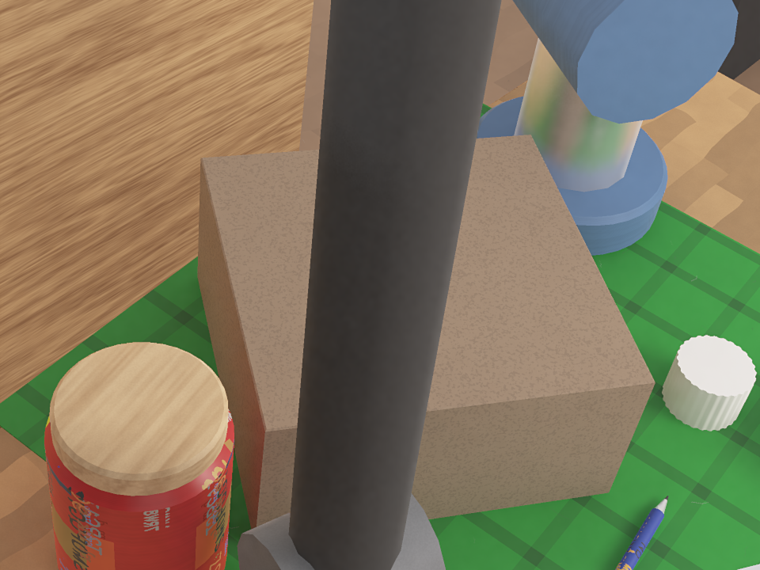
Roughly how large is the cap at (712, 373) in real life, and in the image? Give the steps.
Real size ≈ 5.5 cm
Opposite edges: (687, 424), (729, 341)
Size in pixels = sqrt((729 - 687)^2 + (424 - 341)^2) = 93 px
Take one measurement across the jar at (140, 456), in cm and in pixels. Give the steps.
Real size ≈ 8.1 cm
Opposite edges: (46, 456), (233, 456)
Size in pixels = 233 - 46 = 187 px
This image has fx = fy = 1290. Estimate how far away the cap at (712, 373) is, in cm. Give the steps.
Distance from the camera = focal length * real size / size in pixels = 1290 * 5.5 / 93 = 76.3 cm
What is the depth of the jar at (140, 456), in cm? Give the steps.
Distance from the camera = focal length * real size / size in pixels = 1290 * 8.1 / 187 = 55.9 cm
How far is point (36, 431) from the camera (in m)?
0.697
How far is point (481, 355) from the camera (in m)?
0.643
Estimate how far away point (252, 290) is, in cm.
65.5
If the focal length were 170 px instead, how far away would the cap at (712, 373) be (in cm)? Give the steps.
Distance from the camera = focal length * real size / size in pixels = 170 * 5.5 / 93 = 10.1 cm
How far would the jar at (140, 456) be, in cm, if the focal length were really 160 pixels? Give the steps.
Distance from the camera = focal length * real size / size in pixels = 160 * 8.1 / 187 = 6.9 cm
